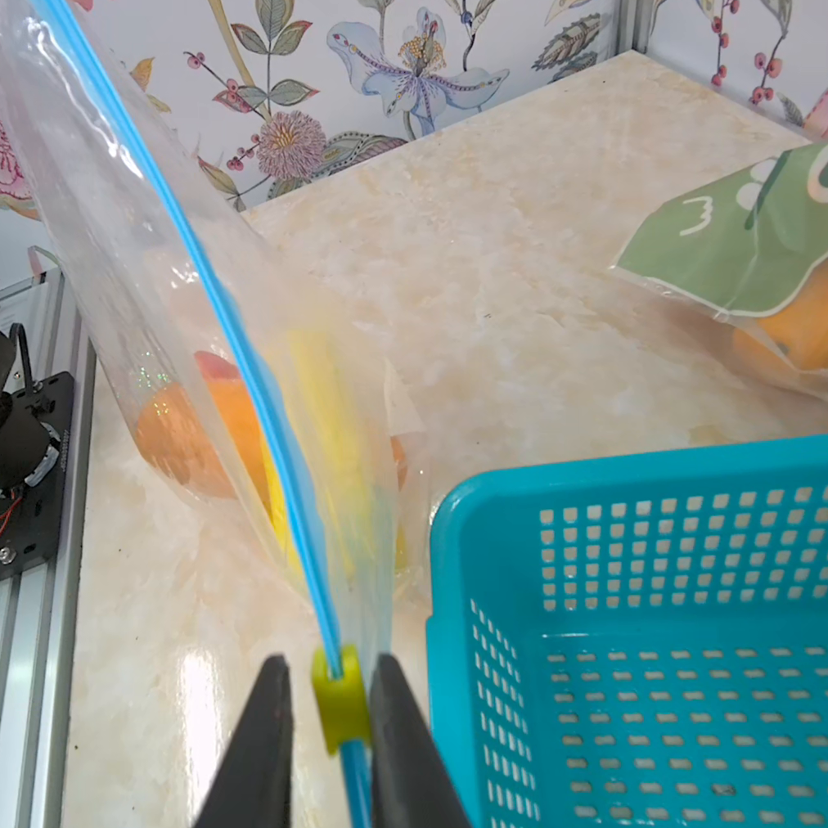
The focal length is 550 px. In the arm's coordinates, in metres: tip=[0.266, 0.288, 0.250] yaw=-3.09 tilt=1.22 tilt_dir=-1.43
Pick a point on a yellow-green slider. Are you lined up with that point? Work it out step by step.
Yellow-green slider: pixel (340, 711)
Going straight down, the gripper lands at: (341, 694)
Offset right in the image: about 0.003 m
Offset up in the image: about -0.005 m
Image right, in the arm's axes = (cos(yaw), sin(yaw)) = (cos(-3.09), sin(-3.09)) = (-0.999, -0.052)
Image up, in the arm's axes = (-sin(yaw), cos(yaw)) = (0.052, -0.999)
Move = offset right * image right + offset up * image up = 0.003 * (-0.999, -0.052) + (-0.005) * (0.052, -0.999) = (-0.003, 0.005) m
Target = tip + move = (0.266, 0.288) + (-0.003, 0.005) = (0.263, 0.293) m
Distance to move = sqrt((-0.003)^2 + 0.005^2) = 0.006 m
Lined up (within 0.02 m)? 0.006 < 0.02, so yes
